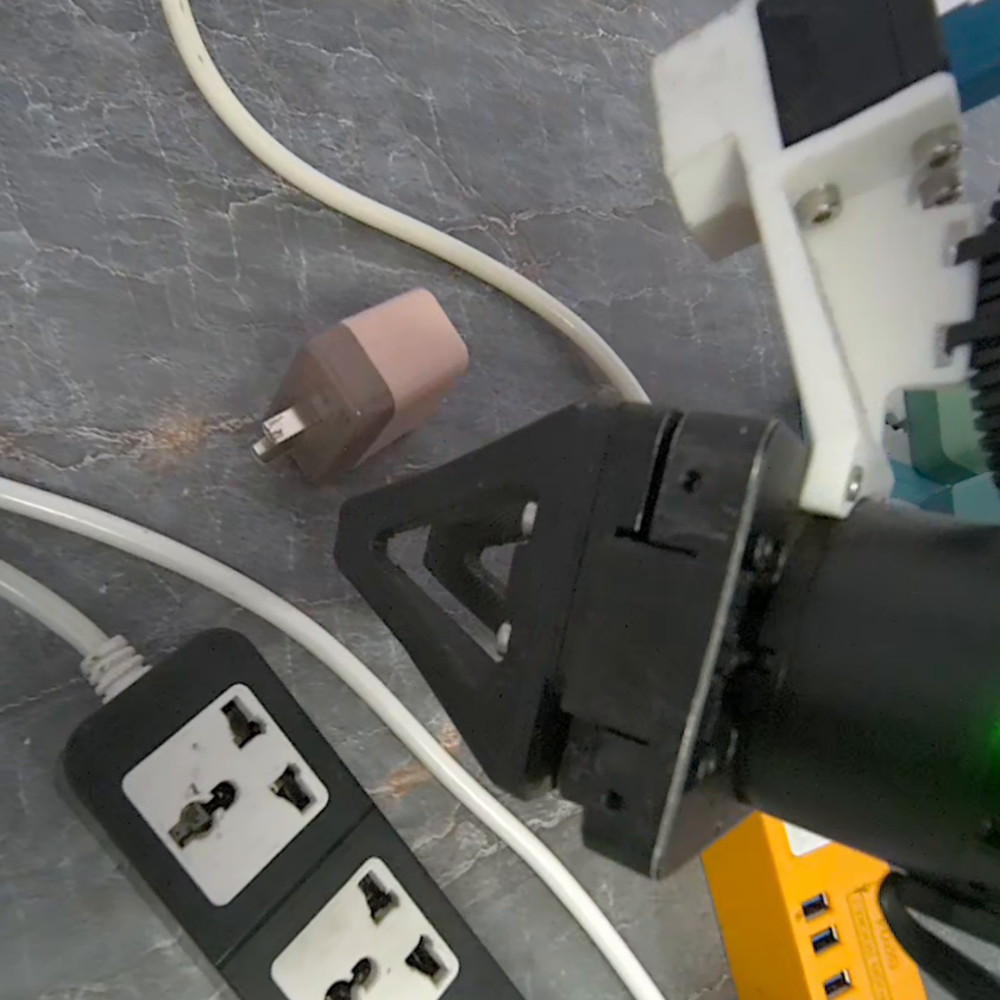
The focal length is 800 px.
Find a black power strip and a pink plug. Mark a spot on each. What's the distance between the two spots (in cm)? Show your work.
Black power strip: at (339, 972), depth: about 18.0 cm
Pink plug: at (370, 390), depth: about 20.7 cm
Offset across the image: about 12.9 cm
Depth offset = 20.7 - 18.0 = 2.7 cm
Total distance = sqrt(offset across the image^2 + depth offset^2) = sqrt(12.9^2 + 2.7^2) = 13.2 cm
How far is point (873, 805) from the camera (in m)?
0.122
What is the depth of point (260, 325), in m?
0.245
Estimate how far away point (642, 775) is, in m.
0.119
